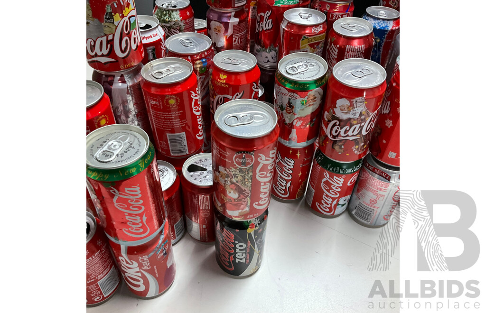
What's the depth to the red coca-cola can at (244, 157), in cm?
About 37.5 cm.

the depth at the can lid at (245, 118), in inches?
The camera is 15.8 in from the can lid at (245, 118).

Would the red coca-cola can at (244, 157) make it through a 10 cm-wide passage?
Yes.

